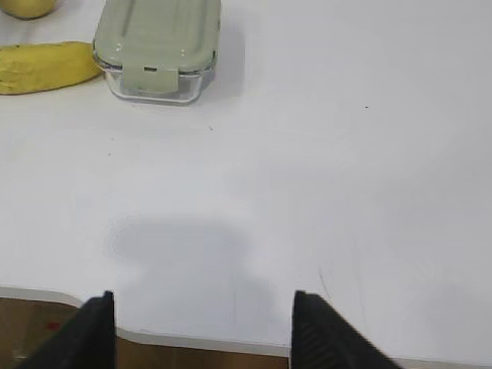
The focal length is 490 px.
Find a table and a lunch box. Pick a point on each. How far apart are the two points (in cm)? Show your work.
Table: at (365, 180), depth ~ 42.4 cm
Lunch box: at (156, 46), depth ~ 41.6 cm
Gap in the image plane ~ 21.0 cm
Depth gap = 42.4 - 41.6 = 0.8 cm
Straight-line distance = sqrt(gap in the image plane**2 + depth gap**2) = sqrt(21.0**2 + 0.8**2) = 21.0 cm
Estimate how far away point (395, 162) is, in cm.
43.8
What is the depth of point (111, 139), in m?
0.436
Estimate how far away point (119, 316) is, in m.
0.341
